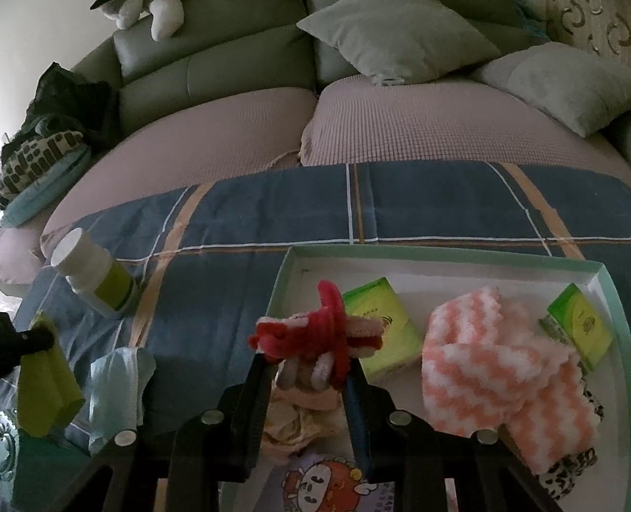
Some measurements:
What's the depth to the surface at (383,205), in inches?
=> 11 in
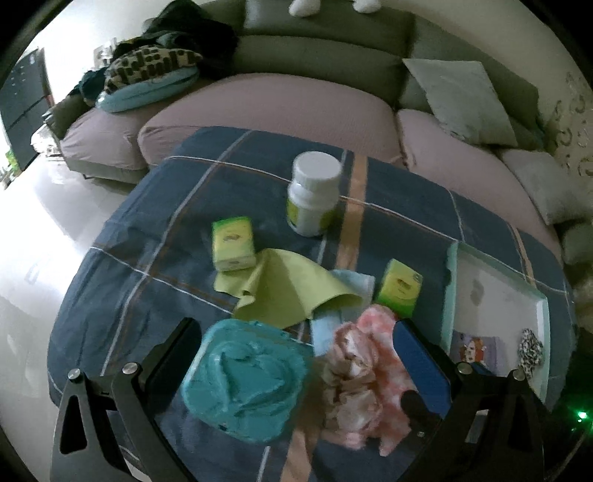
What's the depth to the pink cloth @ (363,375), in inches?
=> 6 in
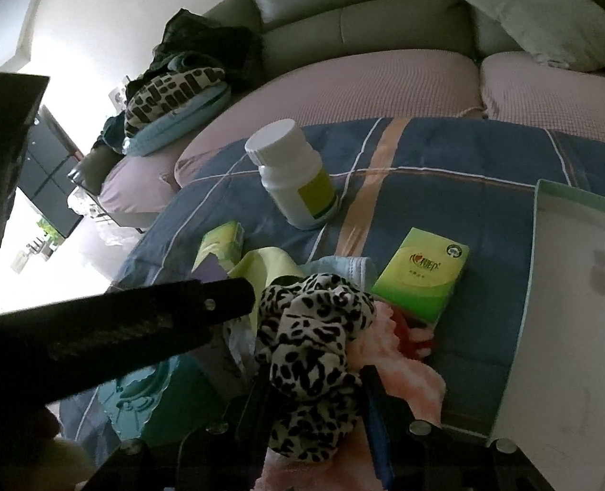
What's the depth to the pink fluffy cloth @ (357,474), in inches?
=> 3 in
